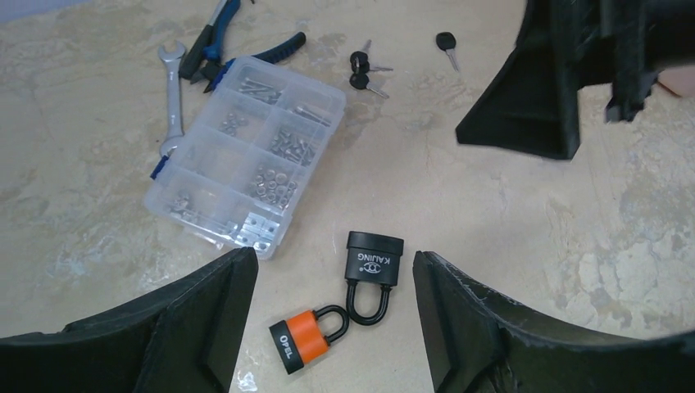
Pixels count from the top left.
1. If they were matching objects, which would take up more pixels in this wrist-camera shot, the key @ column 445, row 37 or the orange padlock @ column 302, row 343?
The orange padlock.
2. If a radar at the camera scanned the scene, which of the key @ column 445, row 37 or the orange padlock @ column 302, row 343 would give the longer echo delay?
The key.
3. If I put my fingers on the right side of the key @ column 445, row 37, from the camera's view, are they between the key @ column 445, row 37 and the orange padlock @ column 302, row 343?
No.
4. Sliding the key @ column 445, row 37 straight sideways in the image until it meets the orange padlock @ column 302, row 343, which direction would it travel: right or left?
Left.
